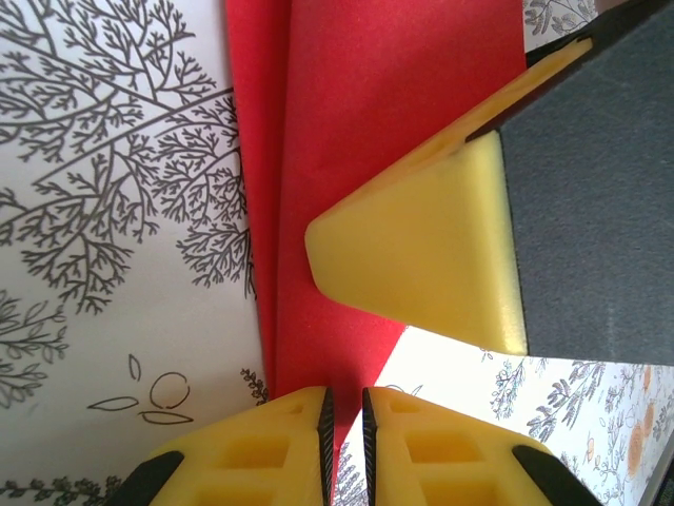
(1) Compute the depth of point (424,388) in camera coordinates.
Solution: 0.132 metres.
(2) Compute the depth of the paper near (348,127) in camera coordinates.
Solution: 0.085 metres.
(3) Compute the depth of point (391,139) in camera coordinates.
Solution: 0.088 metres.
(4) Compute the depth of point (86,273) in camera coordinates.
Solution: 0.069 metres.
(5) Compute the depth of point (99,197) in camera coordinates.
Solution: 0.070 metres.
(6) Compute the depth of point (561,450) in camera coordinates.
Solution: 0.212 metres.
